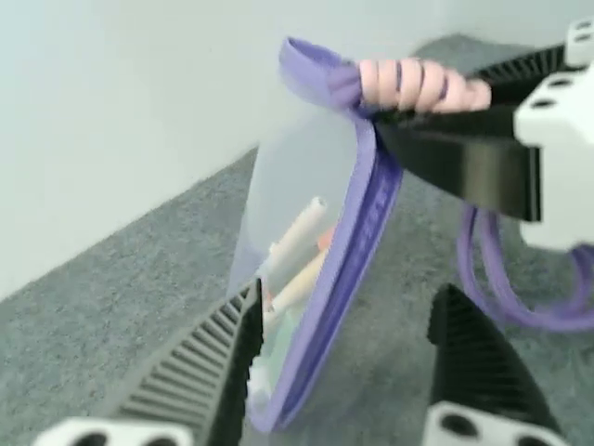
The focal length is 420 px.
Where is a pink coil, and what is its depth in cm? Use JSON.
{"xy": [405, 84], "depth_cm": 14.5}
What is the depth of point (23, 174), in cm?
41.7
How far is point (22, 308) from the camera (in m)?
0.425
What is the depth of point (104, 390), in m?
0.328
